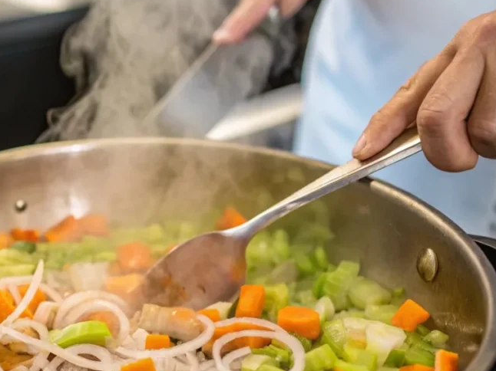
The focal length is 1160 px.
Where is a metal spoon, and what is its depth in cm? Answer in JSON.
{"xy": [226, 247], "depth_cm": 66.8}
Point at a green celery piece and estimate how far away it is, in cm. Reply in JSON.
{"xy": [84, 334], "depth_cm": 59.4}
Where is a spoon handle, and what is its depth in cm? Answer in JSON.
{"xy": [334, 180], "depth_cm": 62.5}
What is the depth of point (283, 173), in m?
0.706
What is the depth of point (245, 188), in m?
0.728
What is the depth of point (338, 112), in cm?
87.5
